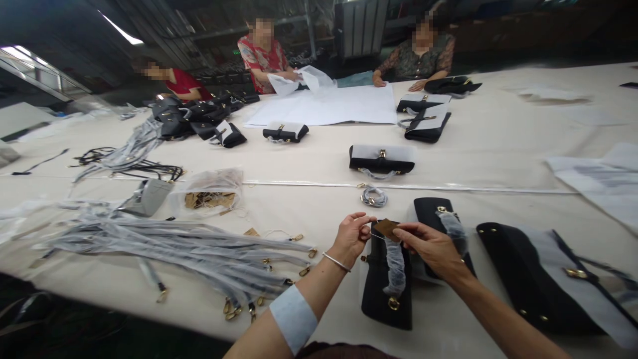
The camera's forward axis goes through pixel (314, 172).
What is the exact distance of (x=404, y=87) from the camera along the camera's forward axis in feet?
3.886

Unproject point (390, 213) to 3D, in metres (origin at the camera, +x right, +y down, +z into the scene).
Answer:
(0.261, 0.185, 0.525)

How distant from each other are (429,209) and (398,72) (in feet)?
5.200

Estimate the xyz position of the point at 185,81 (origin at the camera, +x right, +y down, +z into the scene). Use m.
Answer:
(-1.287, -1.223, 1.524)

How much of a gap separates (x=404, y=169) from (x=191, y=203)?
36.53 inches

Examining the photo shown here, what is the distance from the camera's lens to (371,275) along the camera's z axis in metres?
0.339

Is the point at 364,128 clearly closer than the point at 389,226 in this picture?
No

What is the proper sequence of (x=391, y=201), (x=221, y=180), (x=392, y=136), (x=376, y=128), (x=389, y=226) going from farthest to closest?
(x=376, y=128), (x=392, y=136), (x=221, y=180), (x=391, y=201), (x=389, y=226)

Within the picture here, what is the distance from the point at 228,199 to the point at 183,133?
87.3 centimetres

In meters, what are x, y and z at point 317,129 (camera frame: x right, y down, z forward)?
(0.019, -0.356, 0.928)

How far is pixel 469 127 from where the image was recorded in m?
0.711

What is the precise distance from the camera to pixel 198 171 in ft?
2.775

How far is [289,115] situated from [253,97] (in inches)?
24.33

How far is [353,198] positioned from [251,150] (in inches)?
27.06

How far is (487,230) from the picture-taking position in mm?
423

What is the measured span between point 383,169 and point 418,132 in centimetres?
32.8

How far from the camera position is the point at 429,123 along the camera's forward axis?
69.6cm

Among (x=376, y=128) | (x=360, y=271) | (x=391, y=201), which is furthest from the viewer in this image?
(x=376, y=128)

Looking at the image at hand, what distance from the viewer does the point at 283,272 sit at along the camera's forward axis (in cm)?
44.7

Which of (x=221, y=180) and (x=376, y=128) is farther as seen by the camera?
(x=376, y=128)

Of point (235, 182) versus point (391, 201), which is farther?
point (235, 182)

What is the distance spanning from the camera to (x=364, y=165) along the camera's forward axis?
634 mm

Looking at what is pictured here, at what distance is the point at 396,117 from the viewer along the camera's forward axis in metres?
0.896
